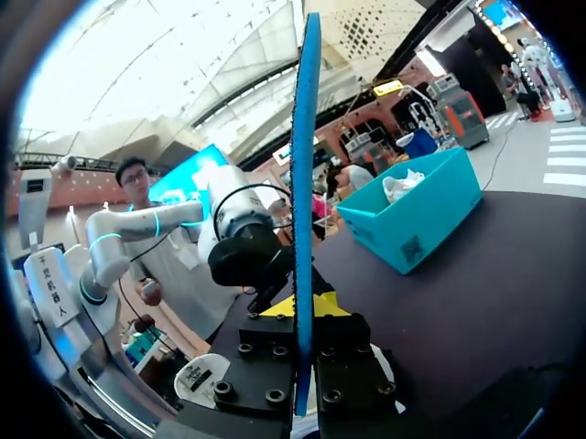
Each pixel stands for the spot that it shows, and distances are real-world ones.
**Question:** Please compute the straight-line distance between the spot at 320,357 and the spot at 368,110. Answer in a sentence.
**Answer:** The distance separating the spot at 320,357 and the spot at 368,110 is roughly 732.7 cm.

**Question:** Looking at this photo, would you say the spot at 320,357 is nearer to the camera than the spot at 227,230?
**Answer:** Yep

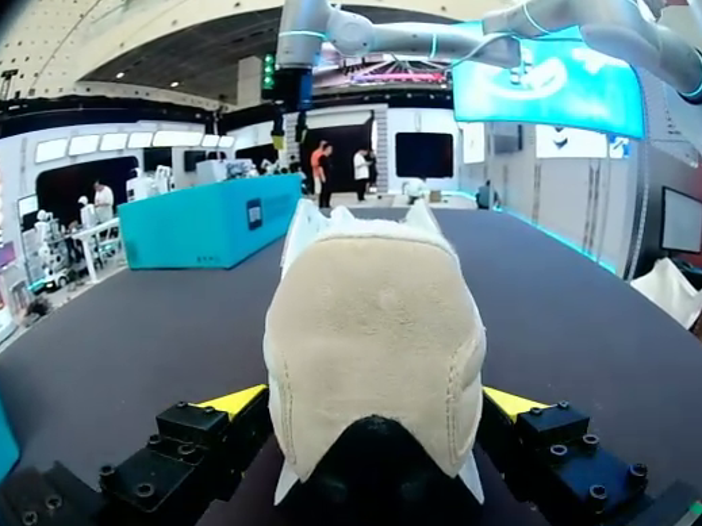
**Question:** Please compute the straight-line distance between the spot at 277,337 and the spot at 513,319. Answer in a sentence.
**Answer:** The distance separating the spot at 277,337 and the spot at 513,319 is roughly 25.1 cm.

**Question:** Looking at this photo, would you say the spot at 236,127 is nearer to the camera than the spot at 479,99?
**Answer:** Nope

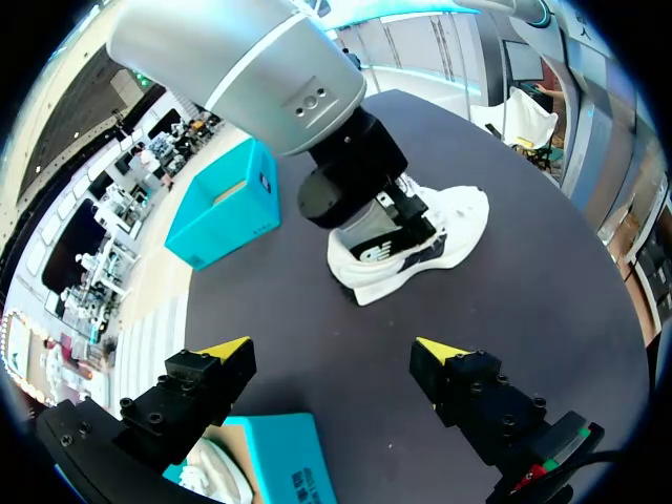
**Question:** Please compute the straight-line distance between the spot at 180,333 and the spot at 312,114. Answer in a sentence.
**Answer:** The distance separating the spot at 180,333 and the spot at 312,114 is roughly 220.6 cm.

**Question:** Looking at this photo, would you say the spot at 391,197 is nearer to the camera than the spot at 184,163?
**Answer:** Yep

